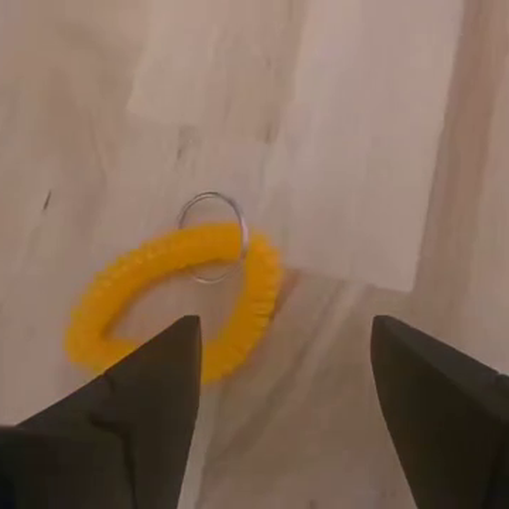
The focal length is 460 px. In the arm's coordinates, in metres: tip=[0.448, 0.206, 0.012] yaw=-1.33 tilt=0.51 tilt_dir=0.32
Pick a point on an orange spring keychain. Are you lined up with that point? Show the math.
Orange spring keychain: at (170, 299)
Spot straight below the gripper: (288, 333)
Offset right in the image ≈ -0.033 m
Offset up in the image ≈ 0.009 m
Image right, in the arm's axes = (cos(yaw), sin(yaw)) = (cos(-1.33), sin(-1.33)) = (0.238, -0.971)
Image up, in the arm's axes = (-sin(yaw), cos(yaw)) = (0.971, 0.238)
Move = offset right × image right + offset up × image up = -0.033 × (0.238, -0.971) + 0.009 × (0.971, 0.238) = (0.001, 0.034) m
Goal = tip + move = (0.448, 0.206) + (0.001, 0.034) = (0.449, 0.240) m
Length of the move = √(0.001² + 0.034²) = 0.034 m
Lined up (within 0.02 m)? 0.034 ≥ 0.02, so no
